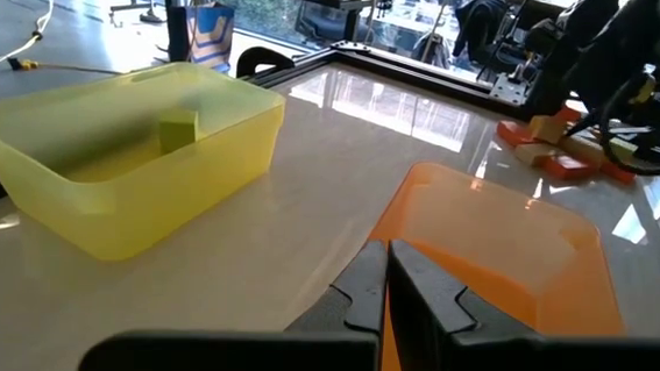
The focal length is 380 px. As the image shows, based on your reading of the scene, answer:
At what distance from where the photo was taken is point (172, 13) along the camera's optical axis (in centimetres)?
259.7

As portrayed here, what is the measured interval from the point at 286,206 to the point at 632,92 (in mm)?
353

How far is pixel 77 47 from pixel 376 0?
2.273 metres

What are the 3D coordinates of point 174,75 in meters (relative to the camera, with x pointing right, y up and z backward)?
(-0.144, 0.102, -0.354)

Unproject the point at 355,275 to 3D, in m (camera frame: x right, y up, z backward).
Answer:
(0.005, -0.019, -0.080)

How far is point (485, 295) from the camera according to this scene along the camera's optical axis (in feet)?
0.862

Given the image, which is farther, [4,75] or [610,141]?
[4,75]

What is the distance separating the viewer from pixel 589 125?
0.436m

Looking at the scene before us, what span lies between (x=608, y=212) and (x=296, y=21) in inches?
123.02

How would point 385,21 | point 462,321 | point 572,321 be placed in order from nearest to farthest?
point 462,321 → point 572,321 → point 385,21

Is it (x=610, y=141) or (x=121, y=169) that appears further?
(x=610, y=141)

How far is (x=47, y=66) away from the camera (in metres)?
2.460

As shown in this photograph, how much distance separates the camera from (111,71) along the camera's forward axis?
2606 millimetres

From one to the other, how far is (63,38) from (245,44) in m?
1.347

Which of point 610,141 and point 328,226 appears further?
point 610,141

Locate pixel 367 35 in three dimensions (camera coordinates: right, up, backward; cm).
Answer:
(28.1, 112.3, -282.6)

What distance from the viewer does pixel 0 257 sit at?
23.3 centimetres

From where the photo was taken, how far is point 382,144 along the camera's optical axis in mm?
438

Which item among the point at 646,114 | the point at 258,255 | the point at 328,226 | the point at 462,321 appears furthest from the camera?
the point at 646,114

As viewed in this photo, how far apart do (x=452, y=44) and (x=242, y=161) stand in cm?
283.7

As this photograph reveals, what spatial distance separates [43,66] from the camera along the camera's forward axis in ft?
8.000

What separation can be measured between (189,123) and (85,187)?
99mm

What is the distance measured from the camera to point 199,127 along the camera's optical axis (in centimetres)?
37.9
